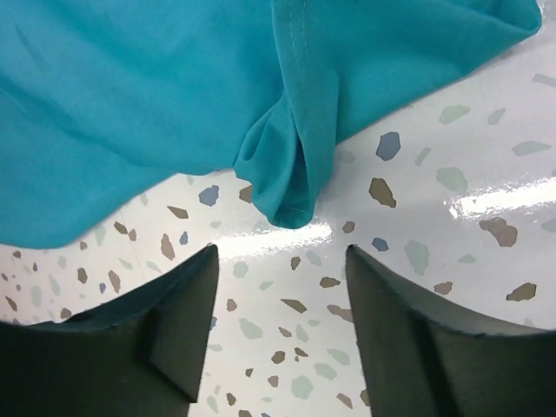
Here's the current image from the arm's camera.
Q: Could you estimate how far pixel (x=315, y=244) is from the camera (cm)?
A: approx. 21.5 centimeters
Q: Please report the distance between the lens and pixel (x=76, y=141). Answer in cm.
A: approx. 26.1 centimeters
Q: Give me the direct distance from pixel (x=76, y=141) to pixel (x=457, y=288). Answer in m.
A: approx. 0.284 meters
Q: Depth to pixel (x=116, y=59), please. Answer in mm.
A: approx. 228 millimeters
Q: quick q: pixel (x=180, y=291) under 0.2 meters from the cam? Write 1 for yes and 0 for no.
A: 1
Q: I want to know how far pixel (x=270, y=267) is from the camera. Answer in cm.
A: approx. 23.1 centimeters
